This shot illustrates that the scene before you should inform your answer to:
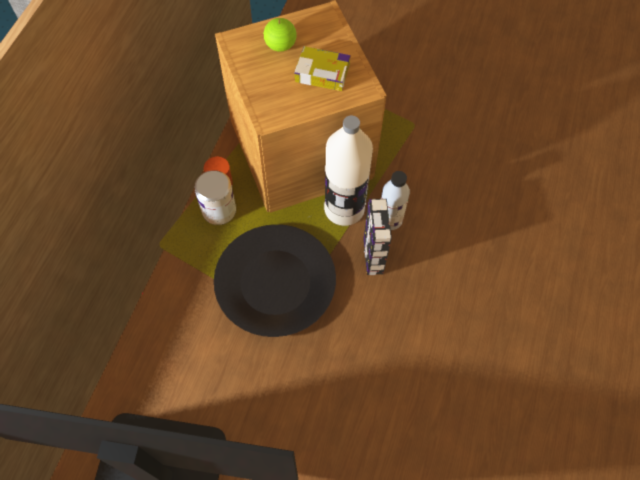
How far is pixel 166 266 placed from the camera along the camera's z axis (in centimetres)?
141.5

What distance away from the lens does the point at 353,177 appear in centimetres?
128.6

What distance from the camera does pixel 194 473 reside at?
4.005ft

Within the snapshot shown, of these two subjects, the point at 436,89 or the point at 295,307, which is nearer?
the point at 295,307

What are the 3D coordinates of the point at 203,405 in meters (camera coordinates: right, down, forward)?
(-0.222, 0.316, 1.286)

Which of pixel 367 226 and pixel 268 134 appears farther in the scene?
pixel 367 226

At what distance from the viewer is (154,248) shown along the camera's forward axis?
7.022ft

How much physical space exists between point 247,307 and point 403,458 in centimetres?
42.1

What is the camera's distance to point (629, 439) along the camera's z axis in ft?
4.14

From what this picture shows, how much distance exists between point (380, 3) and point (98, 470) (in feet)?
4.24

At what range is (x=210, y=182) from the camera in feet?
4.52

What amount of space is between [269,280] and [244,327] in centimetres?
11.9

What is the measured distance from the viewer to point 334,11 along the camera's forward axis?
4.443ft

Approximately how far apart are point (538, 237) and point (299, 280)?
524 millimetres

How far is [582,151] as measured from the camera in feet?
5.09

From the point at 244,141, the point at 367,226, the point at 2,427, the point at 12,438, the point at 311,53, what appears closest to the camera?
the point at 2,427

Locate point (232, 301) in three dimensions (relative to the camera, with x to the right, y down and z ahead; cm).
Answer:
(-17.7, 12.5, 136.6)
